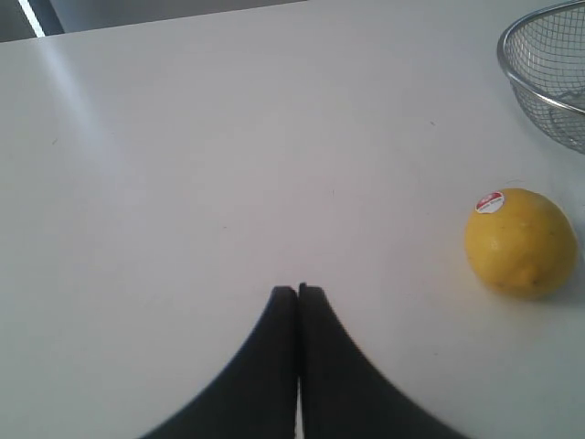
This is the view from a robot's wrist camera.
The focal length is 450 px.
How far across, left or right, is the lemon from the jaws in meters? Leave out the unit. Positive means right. 0.121
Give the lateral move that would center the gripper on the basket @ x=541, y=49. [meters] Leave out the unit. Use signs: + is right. 0.224
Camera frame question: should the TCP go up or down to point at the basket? up
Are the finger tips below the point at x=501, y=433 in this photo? No
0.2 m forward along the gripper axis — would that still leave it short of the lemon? No
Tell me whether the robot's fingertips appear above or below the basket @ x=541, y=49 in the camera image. Below
